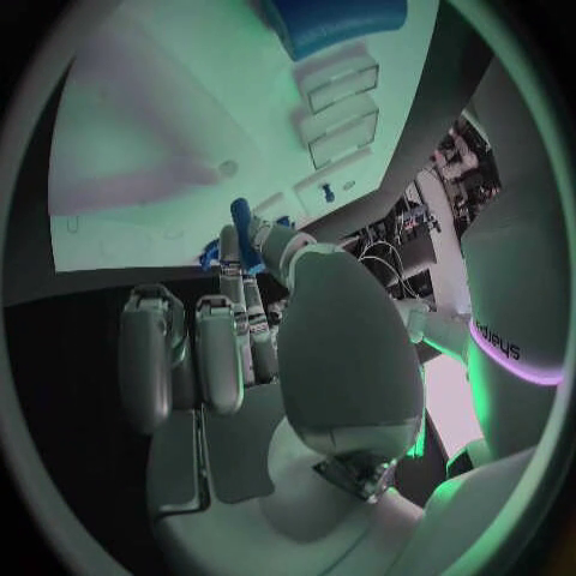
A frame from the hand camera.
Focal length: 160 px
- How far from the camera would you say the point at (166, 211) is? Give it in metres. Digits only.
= 0.130
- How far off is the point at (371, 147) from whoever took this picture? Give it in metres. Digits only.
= 0.160
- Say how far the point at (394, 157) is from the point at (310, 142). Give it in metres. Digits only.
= 0.197
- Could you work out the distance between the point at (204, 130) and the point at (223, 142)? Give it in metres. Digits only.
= 0.019
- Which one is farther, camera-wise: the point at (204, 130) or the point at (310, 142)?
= point at (310, 142)
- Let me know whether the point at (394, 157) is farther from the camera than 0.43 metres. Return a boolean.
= false
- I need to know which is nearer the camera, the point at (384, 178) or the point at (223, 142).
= point at (223, 142)
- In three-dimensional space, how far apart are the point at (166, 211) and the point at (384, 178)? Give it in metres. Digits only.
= 0.365
